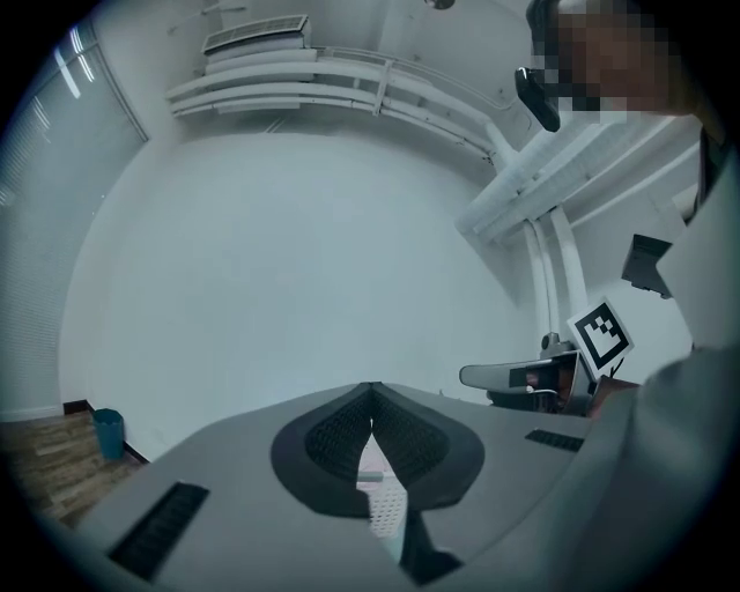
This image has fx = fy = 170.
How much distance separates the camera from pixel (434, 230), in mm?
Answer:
1032
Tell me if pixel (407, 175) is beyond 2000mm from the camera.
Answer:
No.
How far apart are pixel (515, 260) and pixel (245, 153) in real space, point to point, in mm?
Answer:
2242
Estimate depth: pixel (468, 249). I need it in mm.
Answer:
1062
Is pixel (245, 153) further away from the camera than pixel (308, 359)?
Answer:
Yes.
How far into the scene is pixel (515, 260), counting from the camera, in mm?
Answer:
1132
